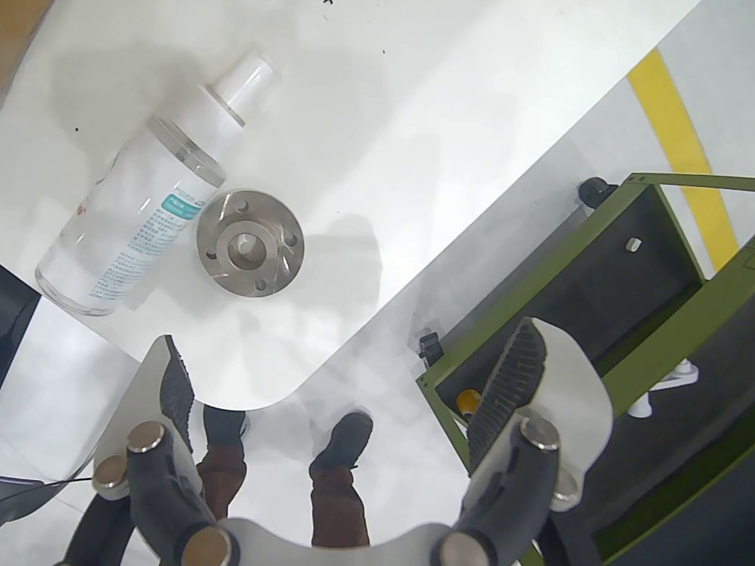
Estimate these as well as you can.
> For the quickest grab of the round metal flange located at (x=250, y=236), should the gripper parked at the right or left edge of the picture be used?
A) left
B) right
A
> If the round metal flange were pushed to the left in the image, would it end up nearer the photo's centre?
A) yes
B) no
B
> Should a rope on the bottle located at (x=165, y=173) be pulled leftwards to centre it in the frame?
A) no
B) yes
A
